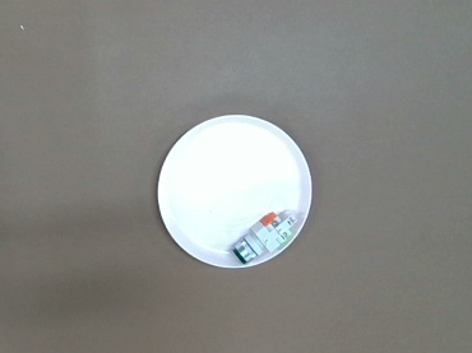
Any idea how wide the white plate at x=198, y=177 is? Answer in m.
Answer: 0.186 m
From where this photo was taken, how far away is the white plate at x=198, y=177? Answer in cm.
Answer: 60.1 cm
